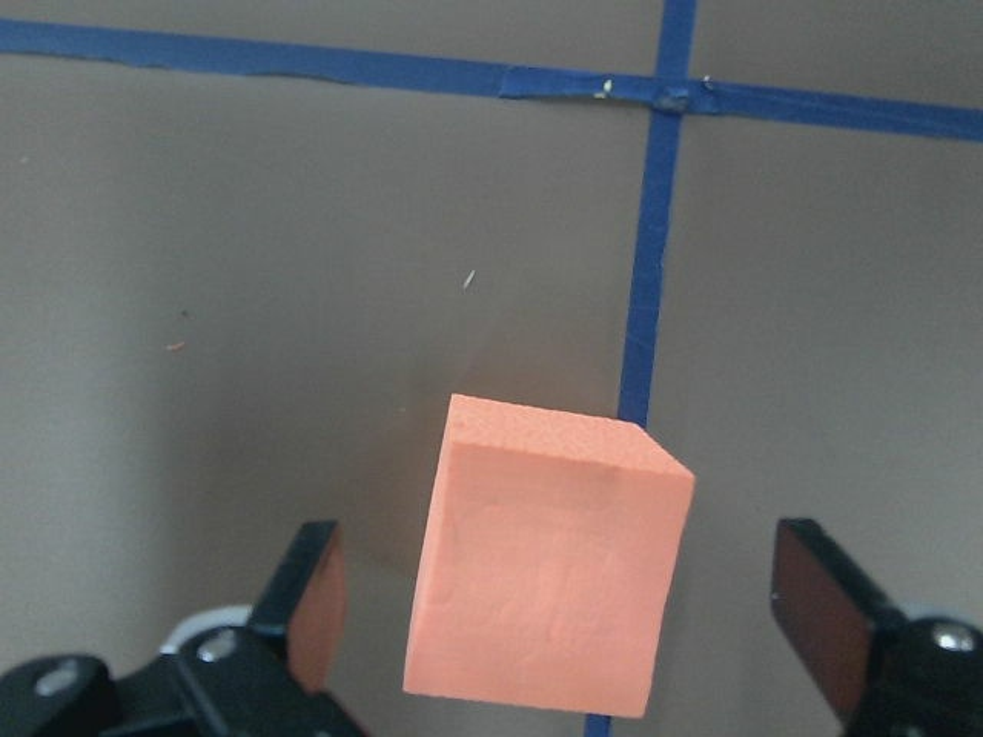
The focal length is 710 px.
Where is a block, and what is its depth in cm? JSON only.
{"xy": [558, 518], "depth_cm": 14.7}
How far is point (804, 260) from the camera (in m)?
0.219
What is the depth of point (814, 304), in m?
0.220
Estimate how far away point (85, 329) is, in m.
0.198
